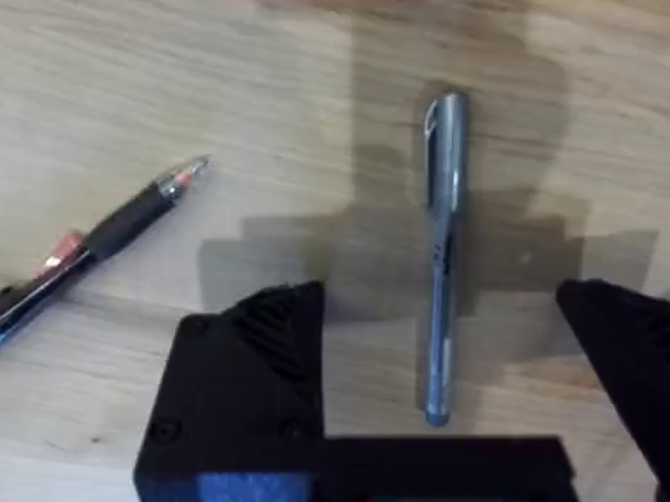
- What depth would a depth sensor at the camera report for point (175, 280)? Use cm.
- Along the camera's viewing axis, point (175, 280) is 20.0 cm out.
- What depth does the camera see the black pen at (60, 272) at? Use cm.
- The estimated depth of the black pen at (60, 272) from the camera is 18.5 cm.
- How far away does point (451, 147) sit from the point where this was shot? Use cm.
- From the viewpoint of this photo, point (451, 147) is 17.7 cm away.
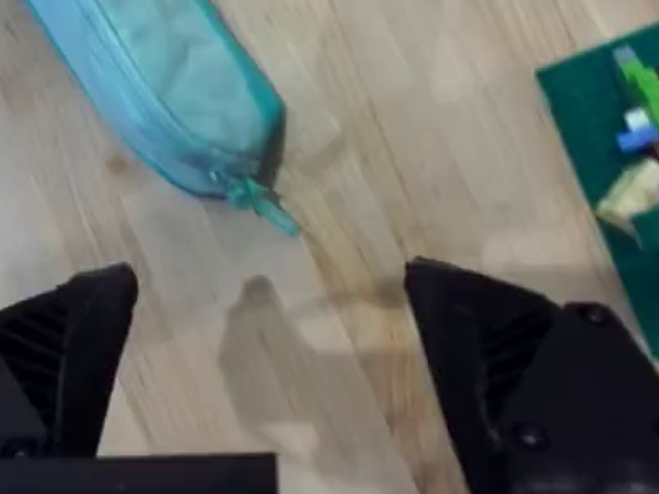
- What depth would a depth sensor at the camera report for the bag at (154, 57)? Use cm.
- Along the camera's viewing axis, the bag at (154, 57) is 25.2 cm out.
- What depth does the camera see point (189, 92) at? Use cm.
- The estimated depth of point (189, 92) from the camera is 25.9 cm.
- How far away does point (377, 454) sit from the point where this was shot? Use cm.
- From the viewpoint of this photo, point (377, 454) is 32.8 cm away.
